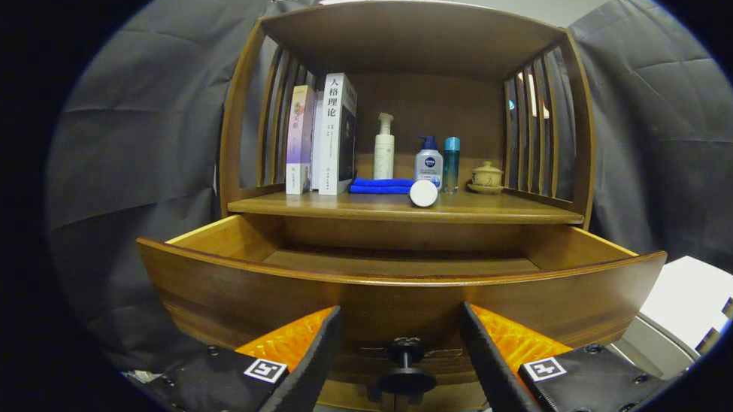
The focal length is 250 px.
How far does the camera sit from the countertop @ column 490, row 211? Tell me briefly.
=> It's roughly 30.1cm from the lens.
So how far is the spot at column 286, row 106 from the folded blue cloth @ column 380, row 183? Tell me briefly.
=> roughly 28.0cm
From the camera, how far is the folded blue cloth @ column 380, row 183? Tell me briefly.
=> It's roughly 48.1cm from the lens.
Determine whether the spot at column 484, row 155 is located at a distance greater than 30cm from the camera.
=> Yes.
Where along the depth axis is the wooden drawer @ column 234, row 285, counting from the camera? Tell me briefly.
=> About 15.0cm.
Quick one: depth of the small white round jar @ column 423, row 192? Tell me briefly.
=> Close to 31.0cm.
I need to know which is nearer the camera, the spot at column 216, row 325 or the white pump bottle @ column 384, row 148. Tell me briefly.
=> the spot at column 216, row 325
